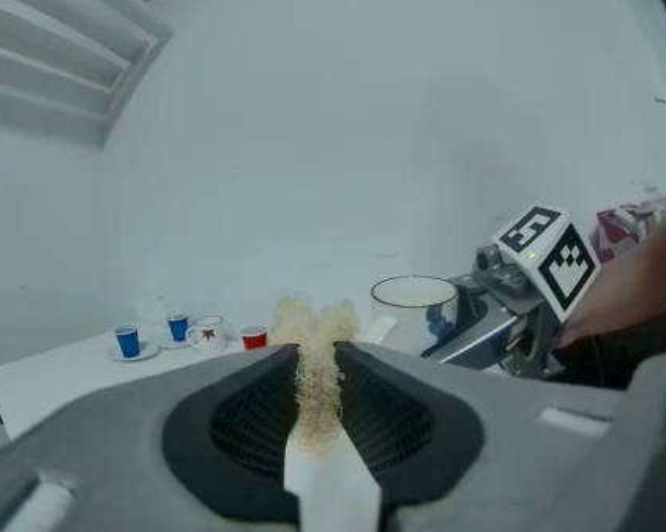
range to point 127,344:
53.1 centimetres
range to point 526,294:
16.4 centimetres
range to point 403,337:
17.9 centimetres
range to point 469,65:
44.2 centimetres
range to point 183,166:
68.8 centimetres
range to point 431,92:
48.1 centimetres
